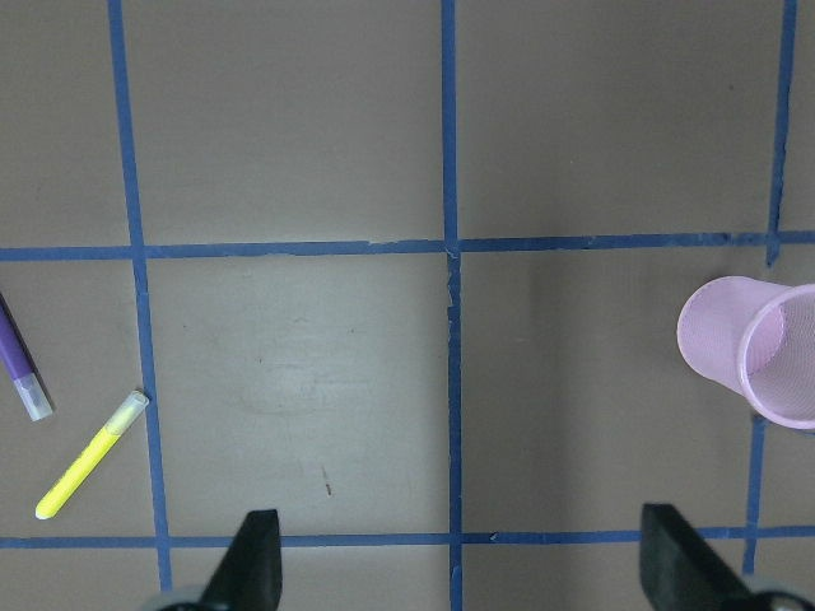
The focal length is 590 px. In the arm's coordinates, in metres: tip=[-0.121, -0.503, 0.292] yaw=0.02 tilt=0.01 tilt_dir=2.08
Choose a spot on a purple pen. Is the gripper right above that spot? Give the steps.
Purple pen: at (13, 353)
Spot straight below the gripper: (431, 340)
Offset right in the image ≈ -0.323 m
Offset up in the image ≈ -0.003 m
Image right, in the arm's axes = (cos(yaw), sin(yaw)) = (cos(0.02), sin(0.02)) = (1.000, 0.020)
Image up, in the arm's axes = (-sin(yaw), cos(yaw)) = (-0.020, 1.000)
Move = offset right × image right + offset up × image up = -0.323 × (1.000, 0.020) + (-0.003) × (-0.020, 1.000) = (-0.323, -0.009) m
New position = tip + move = (-0.121, -0.503) + (-0.323, -0.009) = (-0.444, -0.512) m
Distance to move = √((-0.323)² + (-0.009)²) = 0.323 m
Lined up (within 0.02 m)? 0.323 ≥ 0.02, so no
